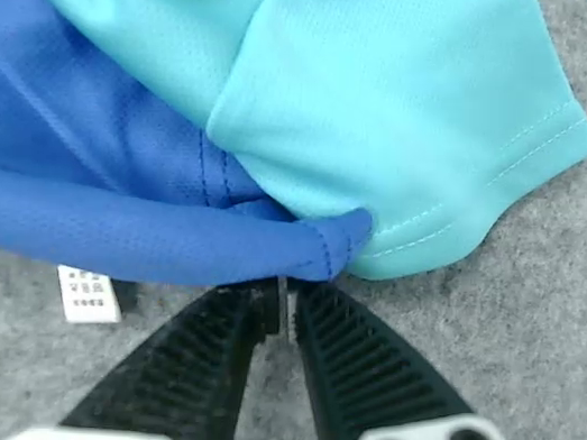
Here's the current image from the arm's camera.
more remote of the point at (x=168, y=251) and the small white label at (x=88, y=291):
The small white label at (x=88, y=291).
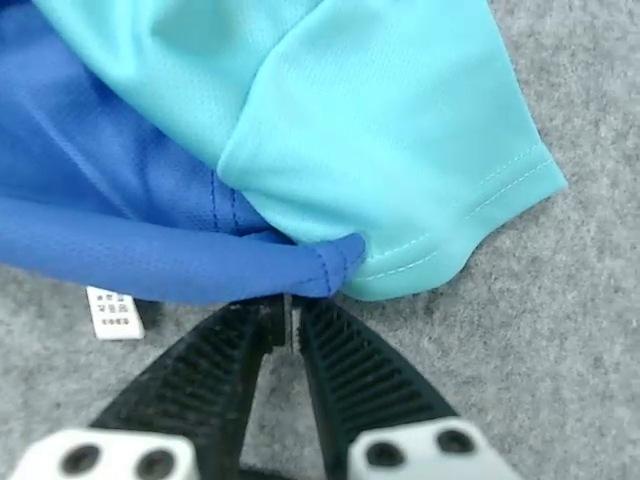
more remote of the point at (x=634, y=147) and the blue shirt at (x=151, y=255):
The point at (x=634, y=147).
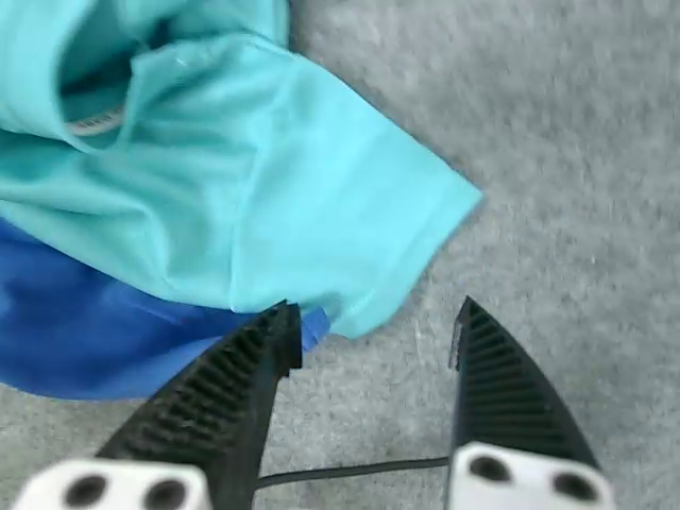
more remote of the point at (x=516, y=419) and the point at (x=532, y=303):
The point at (x=532, y=303).
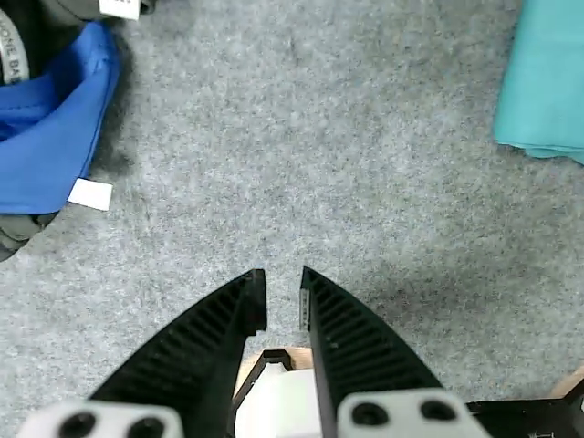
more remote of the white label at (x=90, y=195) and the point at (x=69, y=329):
The point at (x=69, y=329).
